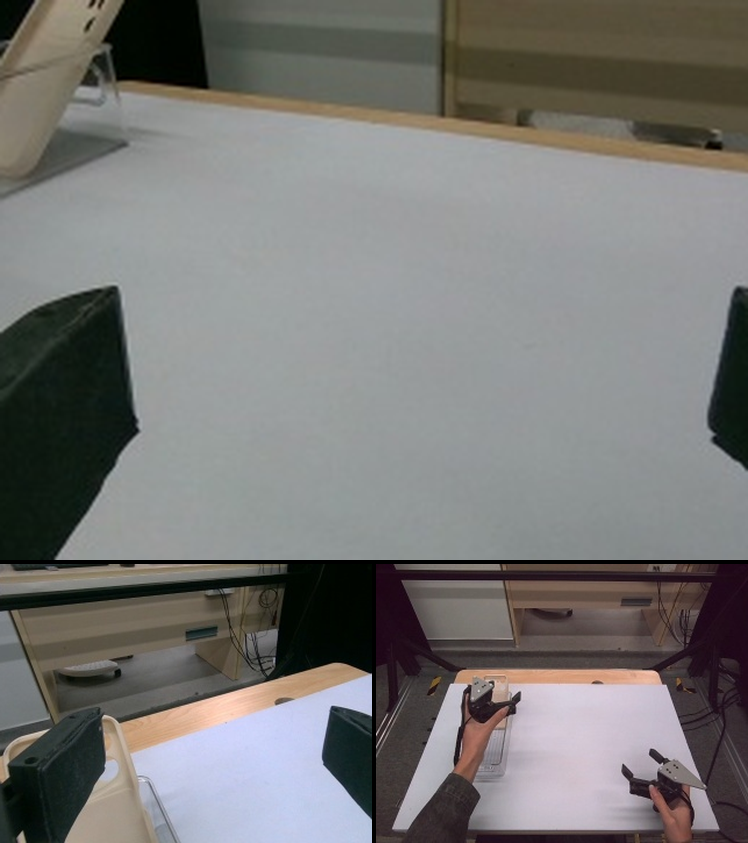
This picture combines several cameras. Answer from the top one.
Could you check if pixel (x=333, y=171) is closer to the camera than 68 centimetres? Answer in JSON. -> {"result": true}
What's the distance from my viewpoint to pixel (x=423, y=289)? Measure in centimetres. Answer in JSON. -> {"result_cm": 28.6}
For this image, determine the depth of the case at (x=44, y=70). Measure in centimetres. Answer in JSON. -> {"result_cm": 41.1}
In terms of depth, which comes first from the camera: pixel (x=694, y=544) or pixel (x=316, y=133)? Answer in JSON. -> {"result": "pixel (x=694, y=544)"}
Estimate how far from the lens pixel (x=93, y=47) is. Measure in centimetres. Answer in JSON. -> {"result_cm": 43.3}
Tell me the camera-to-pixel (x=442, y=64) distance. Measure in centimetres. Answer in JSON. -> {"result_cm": 152.7}
